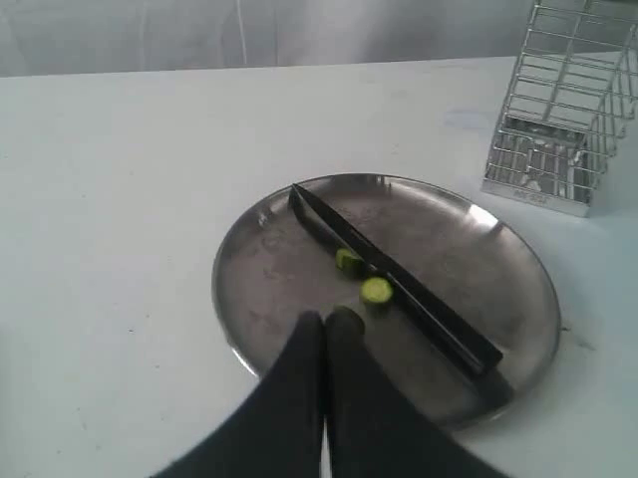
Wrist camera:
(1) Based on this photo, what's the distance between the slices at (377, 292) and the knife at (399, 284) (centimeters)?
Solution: ~1.8 cm
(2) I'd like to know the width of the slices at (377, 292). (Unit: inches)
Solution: ~1.0 in
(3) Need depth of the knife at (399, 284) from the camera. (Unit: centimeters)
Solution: ~36.8 cm
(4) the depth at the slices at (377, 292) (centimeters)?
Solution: ~36.7 cm
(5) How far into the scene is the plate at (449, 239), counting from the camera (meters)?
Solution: ~0.429 m
